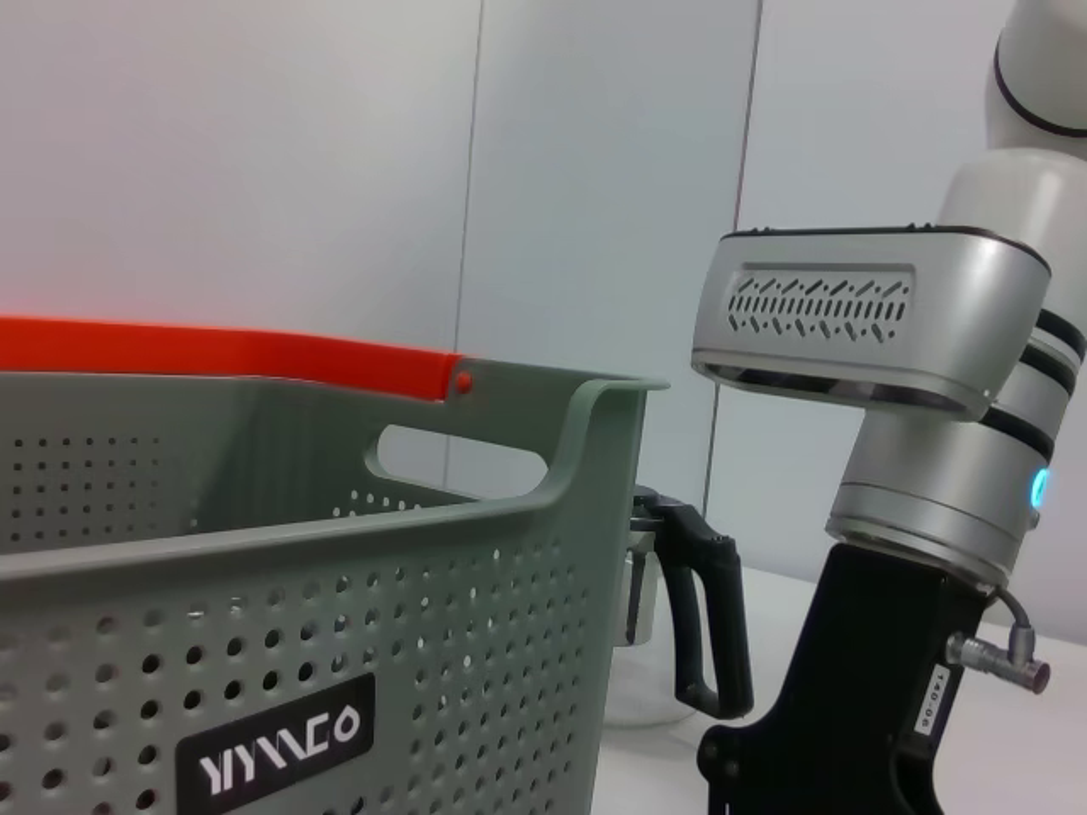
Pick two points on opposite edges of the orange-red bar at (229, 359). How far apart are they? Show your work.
Physical size: about 2.4 cm
Endpoints: (228, 376), (231, 328)
Apparent size = sqrt((231 - 228)^2 + (376 - 328)^2) = 48 px
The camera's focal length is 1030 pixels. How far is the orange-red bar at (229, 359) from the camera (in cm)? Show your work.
Depth = focal length * physical size / apparent size = 1030 * 2.4 / 48 = 51.5 cm
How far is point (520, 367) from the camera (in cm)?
44.4
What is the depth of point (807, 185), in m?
0.920
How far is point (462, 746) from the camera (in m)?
0.311
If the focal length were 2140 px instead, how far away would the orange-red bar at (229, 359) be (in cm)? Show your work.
Depth = focal length * physical size / apparent size = 2140 * 2.4 / 48 = 107.0 cm
